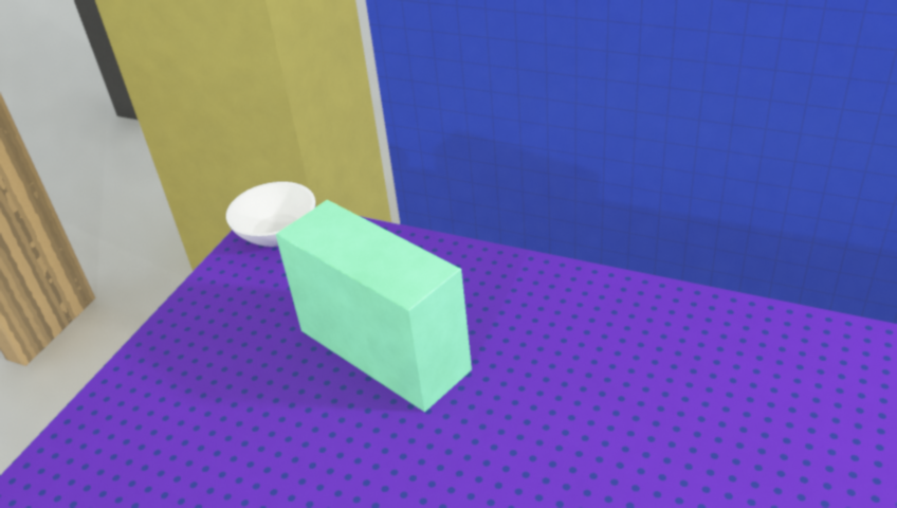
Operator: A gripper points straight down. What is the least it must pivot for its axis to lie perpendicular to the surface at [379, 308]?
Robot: 90°
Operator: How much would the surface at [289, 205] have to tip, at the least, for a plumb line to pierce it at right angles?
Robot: 49°
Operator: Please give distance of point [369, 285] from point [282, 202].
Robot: 33.2 centimeters
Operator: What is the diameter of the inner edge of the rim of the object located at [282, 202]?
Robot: 9.3 centimeters
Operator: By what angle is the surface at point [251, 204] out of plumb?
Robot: 31°
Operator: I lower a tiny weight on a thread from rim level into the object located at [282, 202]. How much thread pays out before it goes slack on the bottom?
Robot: 3.0 centimeters
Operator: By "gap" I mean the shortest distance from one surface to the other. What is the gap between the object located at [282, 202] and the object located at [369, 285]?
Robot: 10.0 centimeters
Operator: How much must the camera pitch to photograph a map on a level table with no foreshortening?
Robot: 50°
